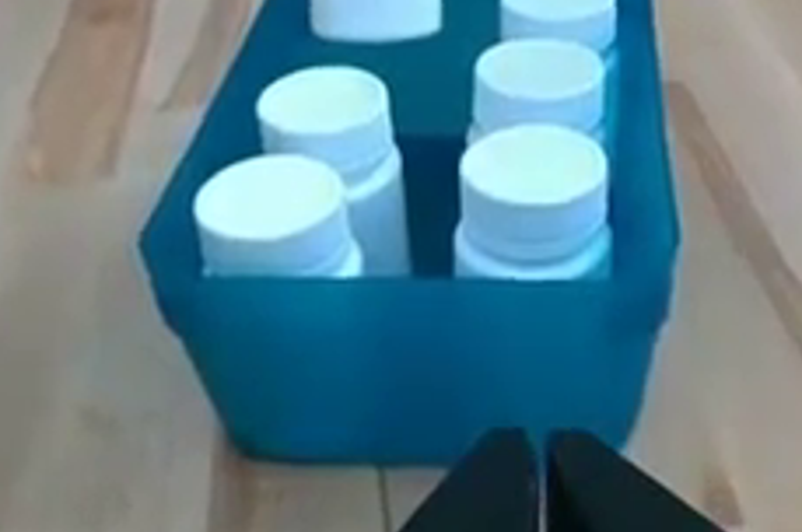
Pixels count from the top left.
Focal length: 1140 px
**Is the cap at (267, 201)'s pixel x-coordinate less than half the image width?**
yes

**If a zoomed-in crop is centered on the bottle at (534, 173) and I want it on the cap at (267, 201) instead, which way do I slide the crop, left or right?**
left

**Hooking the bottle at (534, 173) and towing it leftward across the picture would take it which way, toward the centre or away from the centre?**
toward the centre

